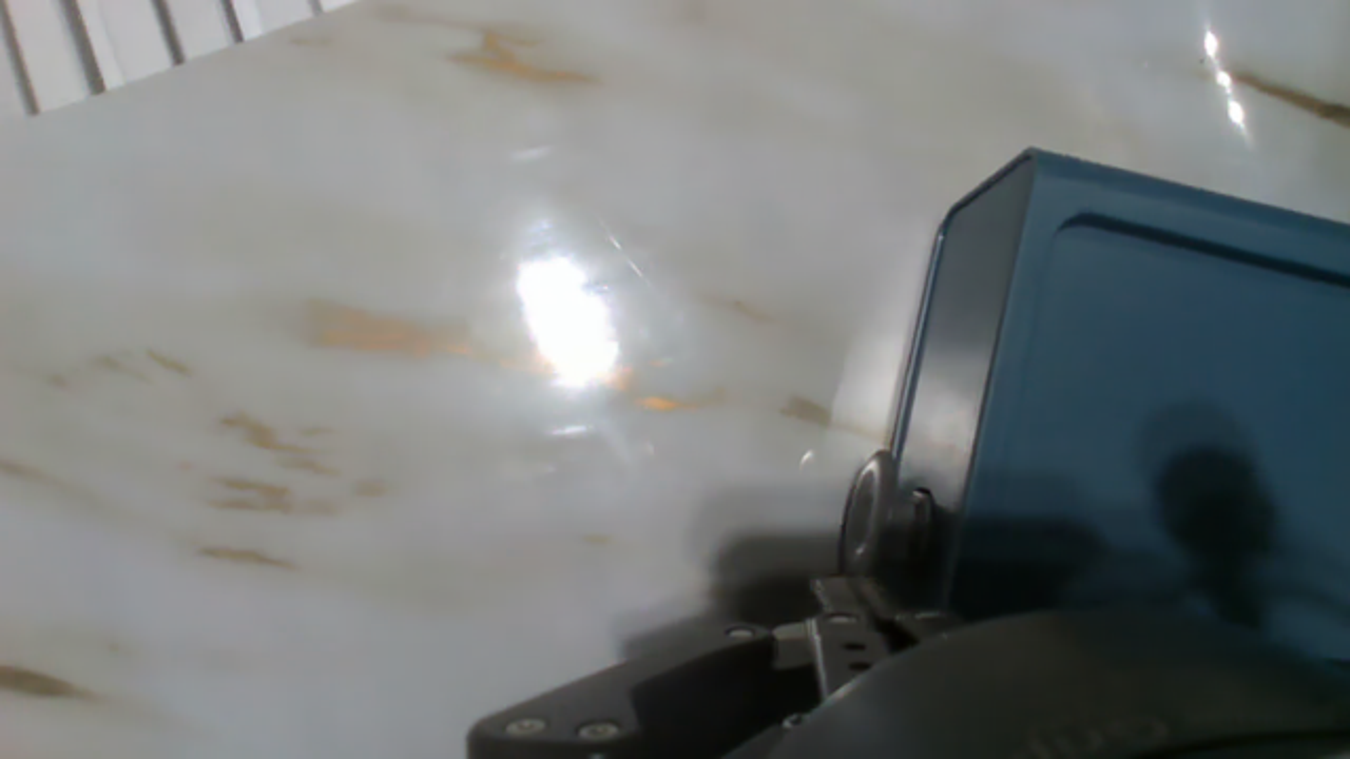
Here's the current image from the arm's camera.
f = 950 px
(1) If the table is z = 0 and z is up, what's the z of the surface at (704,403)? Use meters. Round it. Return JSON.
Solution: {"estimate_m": 0.00}
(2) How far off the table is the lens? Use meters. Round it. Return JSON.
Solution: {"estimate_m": 0.30}
